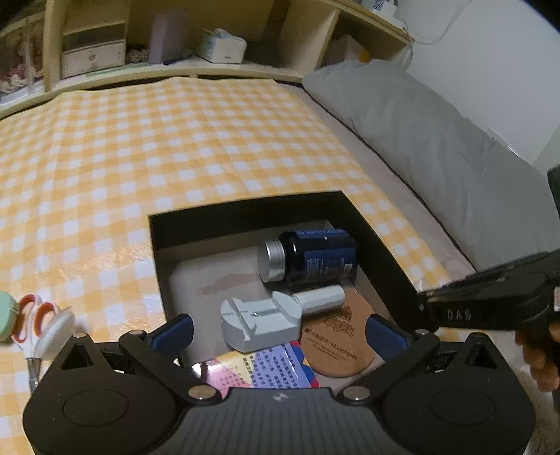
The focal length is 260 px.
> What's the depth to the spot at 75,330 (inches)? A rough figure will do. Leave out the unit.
7
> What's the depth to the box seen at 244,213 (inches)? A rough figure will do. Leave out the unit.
9
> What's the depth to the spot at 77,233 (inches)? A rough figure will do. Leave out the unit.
9
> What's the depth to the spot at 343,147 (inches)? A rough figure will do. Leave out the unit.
19
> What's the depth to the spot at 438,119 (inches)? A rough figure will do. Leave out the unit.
18
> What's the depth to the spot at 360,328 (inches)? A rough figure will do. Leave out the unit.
9
